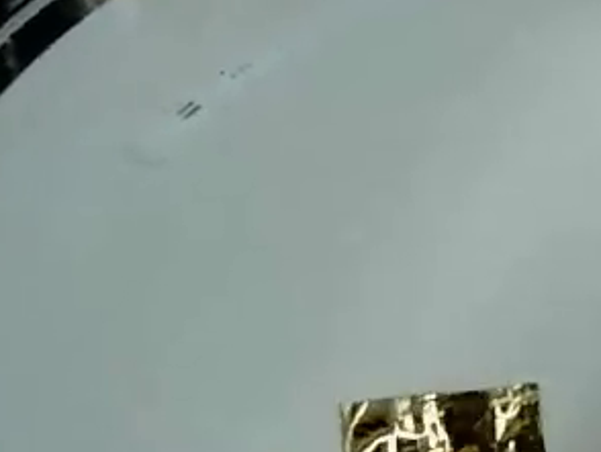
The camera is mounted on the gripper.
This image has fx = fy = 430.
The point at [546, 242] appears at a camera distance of 5.6 inches.
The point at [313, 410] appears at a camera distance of 5.2 inches.
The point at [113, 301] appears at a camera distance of 7.5 inches.
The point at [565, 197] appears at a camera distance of 6.0 inches.
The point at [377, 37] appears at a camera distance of 10.3 inches.
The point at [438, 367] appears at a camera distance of 5.0 inches.
